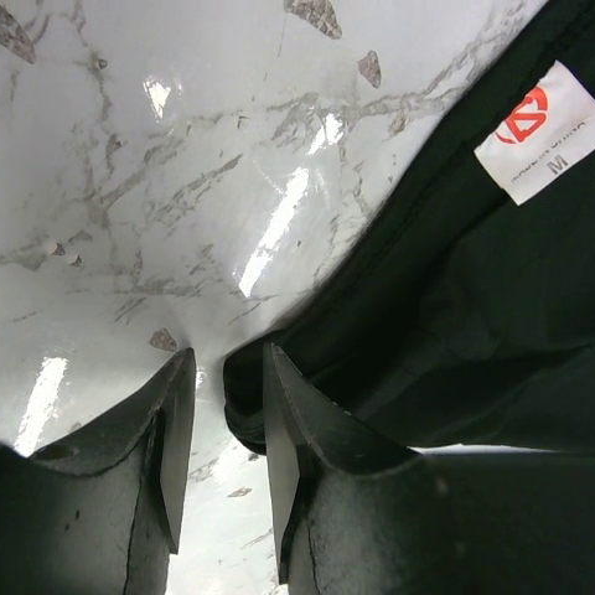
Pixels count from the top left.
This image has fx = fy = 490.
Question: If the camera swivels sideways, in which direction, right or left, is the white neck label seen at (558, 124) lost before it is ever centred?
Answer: left

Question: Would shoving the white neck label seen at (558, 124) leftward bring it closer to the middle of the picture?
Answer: yes

